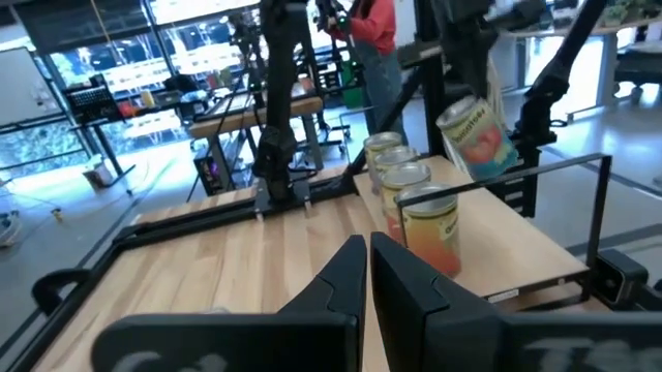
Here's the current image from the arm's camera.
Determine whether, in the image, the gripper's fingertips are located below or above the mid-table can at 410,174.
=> Below
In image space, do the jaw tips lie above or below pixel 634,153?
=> Below
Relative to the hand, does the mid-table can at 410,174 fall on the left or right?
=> Right
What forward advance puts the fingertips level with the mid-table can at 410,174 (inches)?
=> About 12.7 in
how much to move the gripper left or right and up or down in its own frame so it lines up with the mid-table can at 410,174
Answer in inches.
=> Right: 3.5 in / down: 3.0 in
